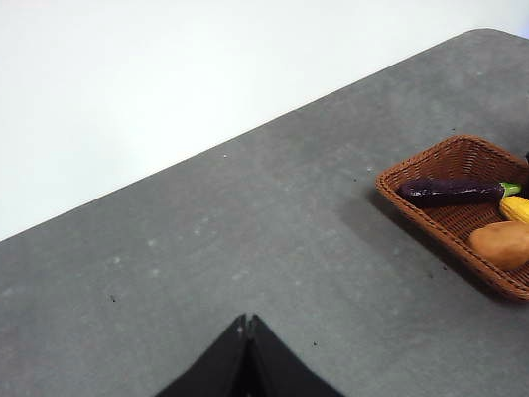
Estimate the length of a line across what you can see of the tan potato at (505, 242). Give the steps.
Physical size ≈ 6.2 cm
Edge pixels: (498, 222), (516, 268)
Size in pixels = √((516 - 498)² + (268 - 222)²) = 49 px
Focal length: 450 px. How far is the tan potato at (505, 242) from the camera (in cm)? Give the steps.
Distance from the camera = focal length · physical size / size in pixels = 450 · 6.2 / 49 = 56.9 cm
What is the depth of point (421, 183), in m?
0.692
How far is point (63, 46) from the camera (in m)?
0.715
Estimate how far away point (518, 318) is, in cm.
55.6
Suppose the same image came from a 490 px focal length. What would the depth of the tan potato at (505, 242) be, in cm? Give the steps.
Distance from the camera = focal length · physical size / size in pixels = 490 · 6.2 / 49 = 62.0 cm
